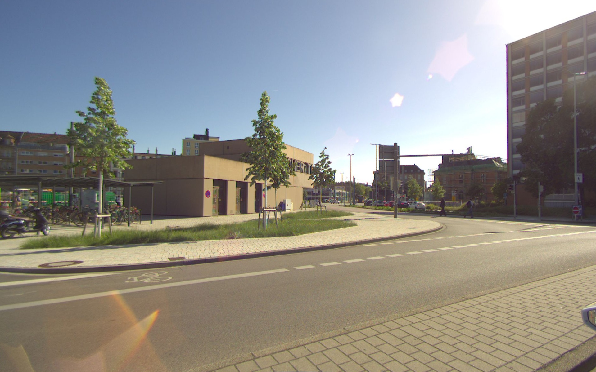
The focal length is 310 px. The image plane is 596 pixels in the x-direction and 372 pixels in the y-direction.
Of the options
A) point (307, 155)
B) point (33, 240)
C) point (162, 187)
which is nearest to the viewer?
point (33, 240)

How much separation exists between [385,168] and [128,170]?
22204 millimetres

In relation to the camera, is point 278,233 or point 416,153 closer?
point 278,233

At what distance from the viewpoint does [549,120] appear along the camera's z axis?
4226 centimetres

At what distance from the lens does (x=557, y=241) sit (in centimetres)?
994

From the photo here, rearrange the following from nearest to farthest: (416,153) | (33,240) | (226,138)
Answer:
(33,240) → (416,153) → (226,138)

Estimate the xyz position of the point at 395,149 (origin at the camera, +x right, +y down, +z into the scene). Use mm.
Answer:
(8382, -3262, 26742)

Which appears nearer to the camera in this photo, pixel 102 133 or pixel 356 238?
pixel 356 238

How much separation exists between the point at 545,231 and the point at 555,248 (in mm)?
5743

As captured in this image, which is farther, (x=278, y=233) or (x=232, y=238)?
(x=278, y=233)

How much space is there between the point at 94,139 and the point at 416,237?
1196cm

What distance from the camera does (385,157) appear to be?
87.2 ft

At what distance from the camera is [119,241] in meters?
10.4

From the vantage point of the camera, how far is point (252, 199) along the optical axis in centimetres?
2932

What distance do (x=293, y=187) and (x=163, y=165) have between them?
16.6 metres

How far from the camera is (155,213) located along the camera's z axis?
24588mm

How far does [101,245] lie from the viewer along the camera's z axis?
369 inches

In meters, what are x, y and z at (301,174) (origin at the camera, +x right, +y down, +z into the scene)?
(0.13, -1.67, 39.92)

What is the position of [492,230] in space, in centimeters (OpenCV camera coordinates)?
(861, 181, 1369)

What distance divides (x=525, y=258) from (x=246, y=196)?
23.7 m

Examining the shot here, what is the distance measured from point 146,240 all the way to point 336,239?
6584 mm

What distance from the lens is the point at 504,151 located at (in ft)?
241

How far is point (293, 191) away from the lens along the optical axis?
124 ft
